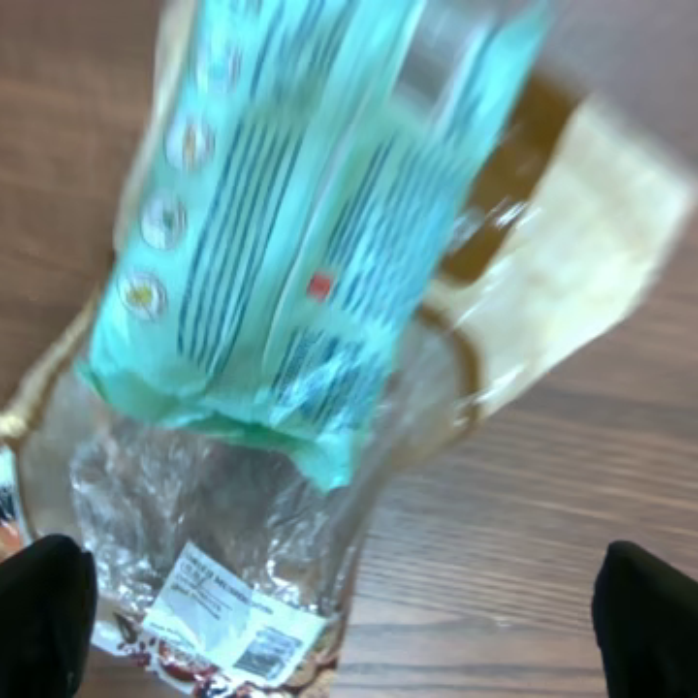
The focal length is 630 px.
When the teal packet at (289, 214) is moved to the white printed label at (218, 621), is the motion up or down in the image? down
Hey, the gripper's getting a bit close to the white printed label at (218, 621) — which way should it scoot sideways to line up? left
